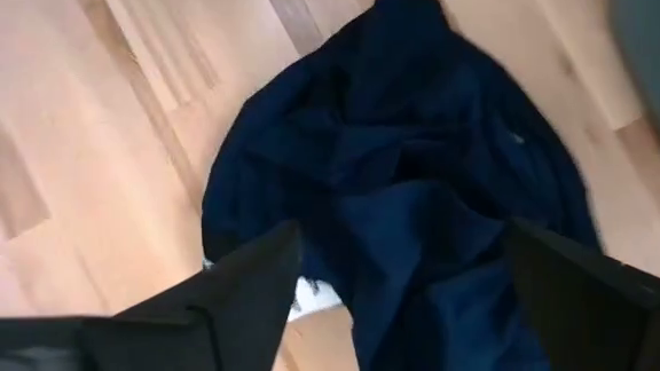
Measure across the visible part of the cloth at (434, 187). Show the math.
Real span ~ 13.2 cm
Edge pixels: (346, 305), (514, 82)
Span in the image = sqrt((514 - 346)**2 + (305 - 82)**2) = 279 px
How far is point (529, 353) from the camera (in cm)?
14.8
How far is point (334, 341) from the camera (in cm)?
21.1
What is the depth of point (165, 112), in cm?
22.1
